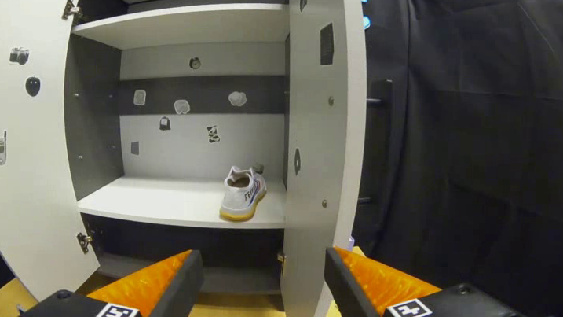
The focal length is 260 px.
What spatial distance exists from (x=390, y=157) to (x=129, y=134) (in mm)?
1090

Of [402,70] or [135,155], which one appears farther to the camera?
[402,70]

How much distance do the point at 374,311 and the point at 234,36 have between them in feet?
2.20

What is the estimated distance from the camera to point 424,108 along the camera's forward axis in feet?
3.19

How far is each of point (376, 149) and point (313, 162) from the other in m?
0.93

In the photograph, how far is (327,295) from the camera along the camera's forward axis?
22.2cm

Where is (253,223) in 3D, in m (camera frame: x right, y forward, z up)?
(-0.052, 0.461, -0.139)

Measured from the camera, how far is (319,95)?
9.59 inches

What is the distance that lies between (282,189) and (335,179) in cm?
44.7

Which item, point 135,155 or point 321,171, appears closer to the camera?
point 321,171

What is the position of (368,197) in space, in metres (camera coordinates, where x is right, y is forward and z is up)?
(0.423, 1.163, -0.219)

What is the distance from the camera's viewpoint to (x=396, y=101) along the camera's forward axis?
3.495 feet

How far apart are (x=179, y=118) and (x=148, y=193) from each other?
26.3cm

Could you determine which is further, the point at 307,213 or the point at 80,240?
the point at 80,240

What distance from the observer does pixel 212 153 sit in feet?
2.33

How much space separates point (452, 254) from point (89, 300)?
1085mm

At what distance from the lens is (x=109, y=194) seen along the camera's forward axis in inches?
20.42

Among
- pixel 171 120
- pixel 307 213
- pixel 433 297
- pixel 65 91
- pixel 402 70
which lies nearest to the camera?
pixel 433 297

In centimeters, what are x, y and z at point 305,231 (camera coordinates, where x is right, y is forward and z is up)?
(3.2, 30.5, -10.4)

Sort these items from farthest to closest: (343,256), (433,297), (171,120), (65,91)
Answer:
1. (171,120)
2. (65,91)
3. (343,256)
4. (433,297)

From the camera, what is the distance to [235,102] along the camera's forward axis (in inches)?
26.98

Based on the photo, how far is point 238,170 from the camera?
1.835ft

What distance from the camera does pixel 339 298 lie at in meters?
0.11
